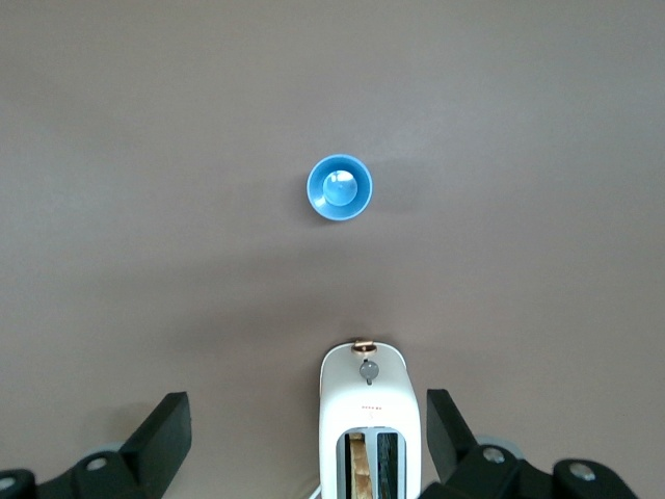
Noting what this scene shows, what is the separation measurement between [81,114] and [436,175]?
0.542 metres

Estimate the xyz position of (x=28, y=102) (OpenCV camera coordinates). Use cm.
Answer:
(-46.0, -22.3, 59.8)

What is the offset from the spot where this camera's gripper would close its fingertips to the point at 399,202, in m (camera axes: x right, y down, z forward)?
(0.108, -0.134, 0.446)

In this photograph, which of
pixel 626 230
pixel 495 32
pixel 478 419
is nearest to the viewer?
pixel 495 32

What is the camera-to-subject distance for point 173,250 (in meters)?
0.631

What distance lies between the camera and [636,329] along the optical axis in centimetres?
63.1

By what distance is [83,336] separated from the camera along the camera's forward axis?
66.0 centimetres

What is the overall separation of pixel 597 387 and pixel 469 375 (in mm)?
211

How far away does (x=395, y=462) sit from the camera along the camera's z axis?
51.6cm

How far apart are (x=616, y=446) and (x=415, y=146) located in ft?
1.973

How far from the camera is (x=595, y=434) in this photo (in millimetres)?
664

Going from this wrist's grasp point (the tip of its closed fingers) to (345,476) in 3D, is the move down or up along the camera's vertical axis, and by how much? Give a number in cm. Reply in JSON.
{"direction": "down", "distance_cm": 23.4}

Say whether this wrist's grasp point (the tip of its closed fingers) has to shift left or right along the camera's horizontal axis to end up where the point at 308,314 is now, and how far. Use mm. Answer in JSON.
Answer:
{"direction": "left", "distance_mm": 32}

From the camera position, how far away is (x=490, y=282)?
0.625 meters

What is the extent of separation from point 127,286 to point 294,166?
13.05 inches

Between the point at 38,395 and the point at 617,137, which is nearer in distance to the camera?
the point at 617,137

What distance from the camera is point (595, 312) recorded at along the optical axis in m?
0.629

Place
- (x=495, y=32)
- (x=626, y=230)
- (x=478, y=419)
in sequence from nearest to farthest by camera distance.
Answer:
(x=495, y=32)
(x=626, y=230)
(x=478, y=419)

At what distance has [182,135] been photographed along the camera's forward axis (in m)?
0.601

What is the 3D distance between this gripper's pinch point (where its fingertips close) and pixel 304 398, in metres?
0.539

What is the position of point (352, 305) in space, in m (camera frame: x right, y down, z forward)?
(0.028, 0.085, 0.638)

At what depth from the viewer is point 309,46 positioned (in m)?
0.574

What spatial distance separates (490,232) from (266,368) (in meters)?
0.418

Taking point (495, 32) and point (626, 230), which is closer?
point (495, 32)

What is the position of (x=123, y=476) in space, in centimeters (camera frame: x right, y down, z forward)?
(-5.4, 5.7, 10.1)

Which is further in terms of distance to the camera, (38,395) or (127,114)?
(38,395)

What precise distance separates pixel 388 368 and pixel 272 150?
358 mm
